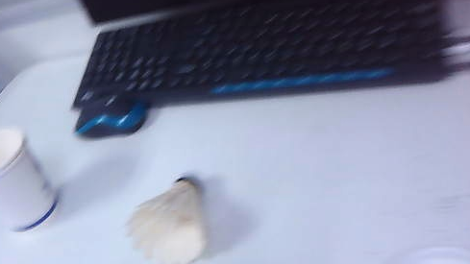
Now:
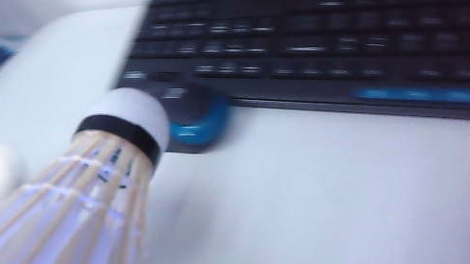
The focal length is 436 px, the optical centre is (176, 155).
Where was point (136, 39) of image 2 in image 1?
[85, 75]
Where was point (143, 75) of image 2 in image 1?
[91, 96]
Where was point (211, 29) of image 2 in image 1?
[132, 64]
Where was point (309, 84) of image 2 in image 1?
[187, 89]
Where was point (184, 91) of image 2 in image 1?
[116, 100]
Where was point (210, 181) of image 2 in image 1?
[134, 149]
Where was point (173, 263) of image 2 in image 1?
[114, 191]
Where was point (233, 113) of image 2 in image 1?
[148, 113]
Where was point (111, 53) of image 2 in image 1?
[70, 87]
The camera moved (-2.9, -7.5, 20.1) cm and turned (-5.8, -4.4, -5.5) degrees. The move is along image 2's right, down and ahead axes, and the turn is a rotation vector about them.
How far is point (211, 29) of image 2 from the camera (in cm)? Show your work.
In image 1: (132, 64)
Lens distortion: small
With the camera's turn undone = (132, 64) rotated by (5.8, 4.4, 5.5) degrees = (176, 15)
Shift in x = 176 - 211 = -35 px
Pixels from centre = 176 - 176 = 0 px
Depth = (focal length × move right - pixels from centre × move ahead) / shift = (436 × (-2.9) - 0 × 20.1) / (-35) = (-1264.4 - 0) / (-35) = -1264.4 / (-35) = 36.1 cm
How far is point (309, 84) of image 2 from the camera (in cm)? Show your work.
In image 1: (187, 89)
Lens distortion: small
With the camera's turn undone = (187, 89) rotated by (5.8, 4.4, 5.5) degrees = (230, 46)
Shift in x = 230 - 309 = -79 px
Pixels from centre = 230 - 176 = 54 px
Depth = (focal length × move right - pixels from centre × move ahead) / shift = (436 × (-2.9) - 54 × 20.1) / (-79) = (-1264.4 - 1085.4) / (-79) = -2349.8 / (-79) = 29.7 cm
